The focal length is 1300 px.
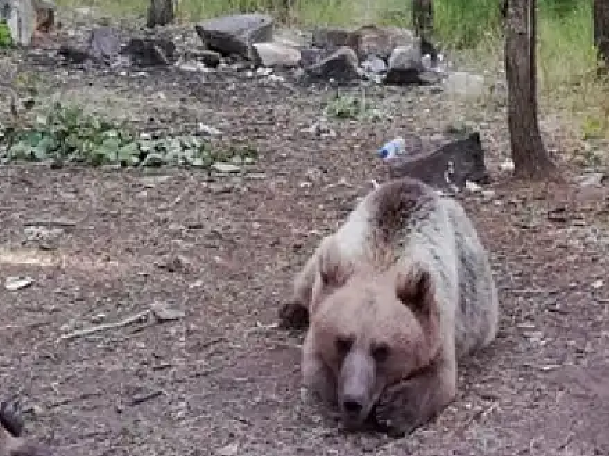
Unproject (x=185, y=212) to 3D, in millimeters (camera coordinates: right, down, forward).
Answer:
(-675, -87, 7399)

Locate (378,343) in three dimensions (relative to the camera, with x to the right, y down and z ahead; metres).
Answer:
(0.28, 0.44, 4.96)

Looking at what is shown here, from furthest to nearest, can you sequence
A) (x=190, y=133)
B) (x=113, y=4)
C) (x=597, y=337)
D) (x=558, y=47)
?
(x=113, y=4), (x=558, y=47), (x=190, y=133), (x=597, y=337)

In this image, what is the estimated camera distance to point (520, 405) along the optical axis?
5054 mm

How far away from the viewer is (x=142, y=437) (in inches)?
190

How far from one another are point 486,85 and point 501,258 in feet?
14.5

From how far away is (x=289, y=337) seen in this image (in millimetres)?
5800

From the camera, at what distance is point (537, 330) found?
582 cm

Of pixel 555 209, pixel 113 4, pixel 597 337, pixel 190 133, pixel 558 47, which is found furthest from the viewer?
pixel 113 4

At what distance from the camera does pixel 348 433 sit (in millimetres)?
4875

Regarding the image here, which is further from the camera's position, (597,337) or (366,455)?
(597,337)

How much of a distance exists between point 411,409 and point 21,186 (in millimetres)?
3768

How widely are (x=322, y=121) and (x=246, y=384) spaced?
4.72m

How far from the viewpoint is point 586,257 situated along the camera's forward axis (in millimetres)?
6536

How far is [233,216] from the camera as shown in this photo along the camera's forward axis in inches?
289

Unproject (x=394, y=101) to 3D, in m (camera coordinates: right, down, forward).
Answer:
(0.74, -1.04, 10.68)

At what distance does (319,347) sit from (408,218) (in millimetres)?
741

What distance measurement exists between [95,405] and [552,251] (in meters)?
2.68

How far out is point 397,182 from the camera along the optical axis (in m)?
5.69

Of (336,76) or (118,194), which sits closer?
(118,194)

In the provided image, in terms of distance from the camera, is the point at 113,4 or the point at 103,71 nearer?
the point at 103,71

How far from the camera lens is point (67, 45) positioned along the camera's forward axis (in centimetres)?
1266

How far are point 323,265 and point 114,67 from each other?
715cm
